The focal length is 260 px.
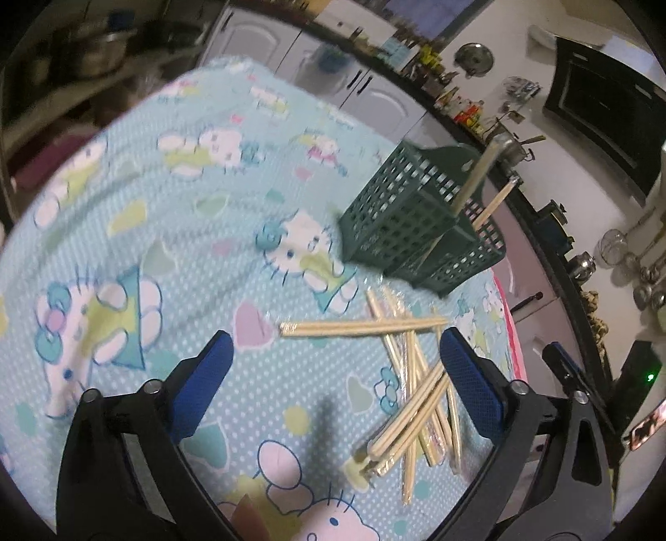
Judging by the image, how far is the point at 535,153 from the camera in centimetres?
106.0

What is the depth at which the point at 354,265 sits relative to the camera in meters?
0.26

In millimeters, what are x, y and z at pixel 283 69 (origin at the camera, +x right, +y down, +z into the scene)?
(-252, -1003, 1020)

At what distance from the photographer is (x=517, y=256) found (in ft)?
1.99

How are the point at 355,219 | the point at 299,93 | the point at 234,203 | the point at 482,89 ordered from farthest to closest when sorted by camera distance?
the point at 482,89 → the point at 299,93 → the point at 355,219 → the point at 234,203

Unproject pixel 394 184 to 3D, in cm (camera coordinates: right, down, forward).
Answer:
(5.6, -7.2, 22.0)

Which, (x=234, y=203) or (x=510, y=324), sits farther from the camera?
(x=510, y=324)

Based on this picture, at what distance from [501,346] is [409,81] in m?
1.76

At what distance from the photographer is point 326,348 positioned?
19.0 cm

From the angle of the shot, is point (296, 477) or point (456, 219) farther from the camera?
point (456, 219)

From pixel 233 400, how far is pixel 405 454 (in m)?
0.15

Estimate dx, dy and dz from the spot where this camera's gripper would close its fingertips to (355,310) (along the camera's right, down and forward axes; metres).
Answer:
(0.021, 0.006, 0.101)

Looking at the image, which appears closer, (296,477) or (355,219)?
(296,477)

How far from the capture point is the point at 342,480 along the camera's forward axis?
131 mm

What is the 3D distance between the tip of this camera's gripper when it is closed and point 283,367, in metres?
0.06

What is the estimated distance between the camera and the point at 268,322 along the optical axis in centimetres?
17.5

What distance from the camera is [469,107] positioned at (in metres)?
1.29

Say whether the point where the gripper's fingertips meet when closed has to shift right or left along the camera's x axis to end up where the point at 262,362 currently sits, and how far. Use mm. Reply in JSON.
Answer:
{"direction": "left", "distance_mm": 46}

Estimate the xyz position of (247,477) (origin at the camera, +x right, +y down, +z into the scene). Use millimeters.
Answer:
(-50, 124, 105)

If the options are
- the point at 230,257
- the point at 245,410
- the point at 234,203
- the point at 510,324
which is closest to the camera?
the point at 245,410

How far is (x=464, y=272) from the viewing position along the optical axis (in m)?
0.30

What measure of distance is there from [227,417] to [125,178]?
205mm

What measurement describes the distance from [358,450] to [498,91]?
7.503 feet

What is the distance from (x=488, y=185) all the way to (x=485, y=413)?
0.92 meters

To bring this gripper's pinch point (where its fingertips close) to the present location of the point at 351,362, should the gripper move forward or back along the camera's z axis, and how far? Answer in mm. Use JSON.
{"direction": "forward", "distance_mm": 65}

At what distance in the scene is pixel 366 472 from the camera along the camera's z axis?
0.14 metres

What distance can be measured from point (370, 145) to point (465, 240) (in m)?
0.36
